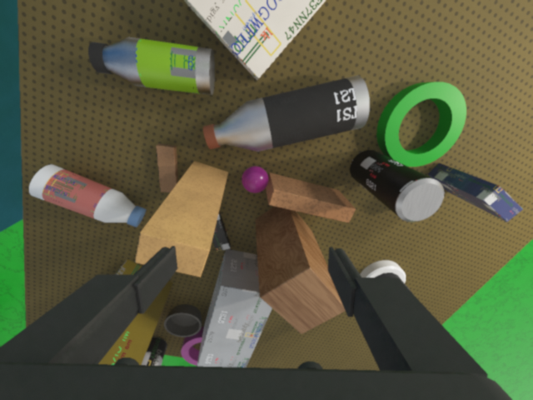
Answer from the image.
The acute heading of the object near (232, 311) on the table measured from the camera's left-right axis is 73°.
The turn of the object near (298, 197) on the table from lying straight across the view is 16°.
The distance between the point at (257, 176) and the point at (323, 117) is 116 mm.
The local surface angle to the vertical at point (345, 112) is 85°.
